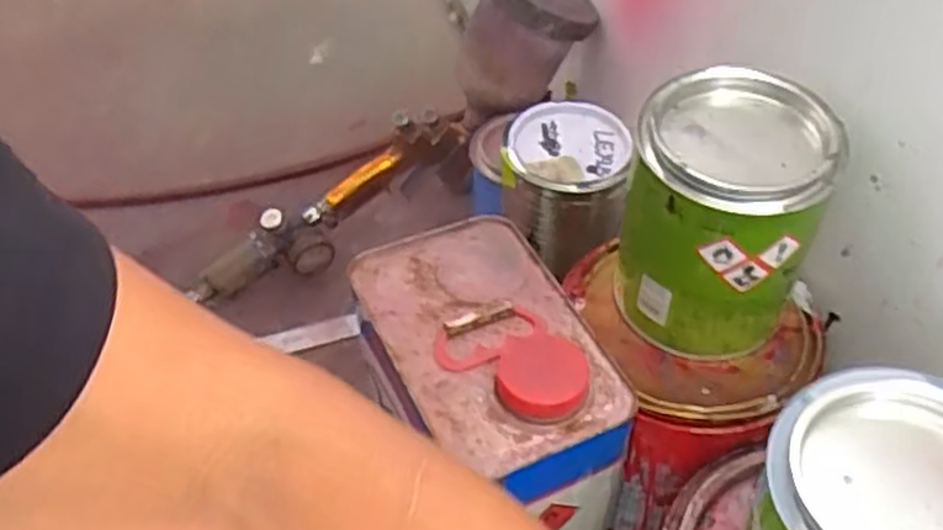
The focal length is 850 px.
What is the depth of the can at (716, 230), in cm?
48.5
